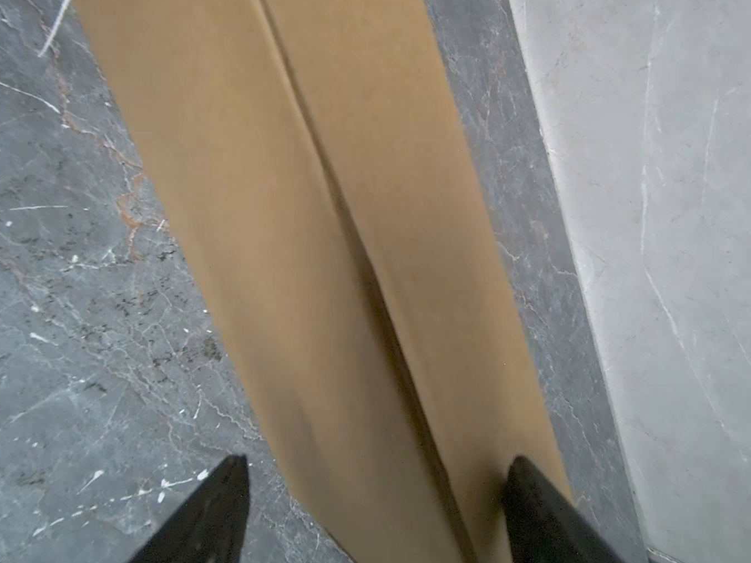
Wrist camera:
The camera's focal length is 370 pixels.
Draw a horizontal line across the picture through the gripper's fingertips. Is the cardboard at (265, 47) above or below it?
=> The cardboard at (265, 47) appears above the gripper's fingertips in the picture.
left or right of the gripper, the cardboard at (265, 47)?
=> Pretty sure it's left.
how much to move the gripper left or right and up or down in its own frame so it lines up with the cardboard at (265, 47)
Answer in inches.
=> Go 0.9 inches to the left and 3.5 inches up.
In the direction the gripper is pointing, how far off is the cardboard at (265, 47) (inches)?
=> Around 0.7 inches to go.
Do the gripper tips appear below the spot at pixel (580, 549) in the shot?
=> No.
